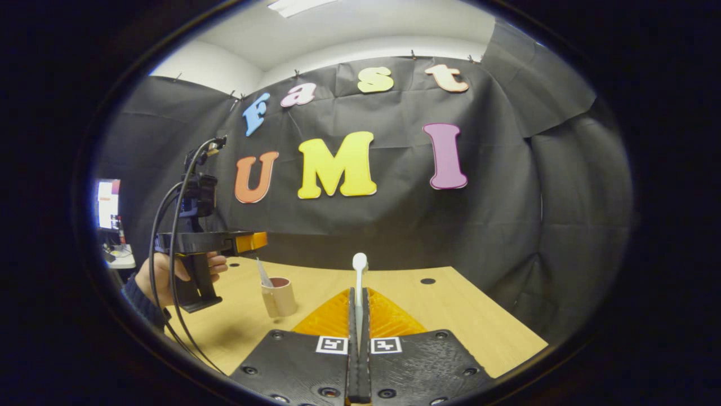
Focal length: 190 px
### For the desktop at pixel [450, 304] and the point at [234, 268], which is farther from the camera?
the point at [234, 268]

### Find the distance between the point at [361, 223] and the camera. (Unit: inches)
27.8 inches

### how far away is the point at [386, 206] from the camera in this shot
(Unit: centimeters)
67.5 centimeters

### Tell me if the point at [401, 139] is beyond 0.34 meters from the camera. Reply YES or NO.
YES

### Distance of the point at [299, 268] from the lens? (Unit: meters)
0.764 meters

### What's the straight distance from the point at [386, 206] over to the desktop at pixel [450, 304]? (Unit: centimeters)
44.8 centimeters

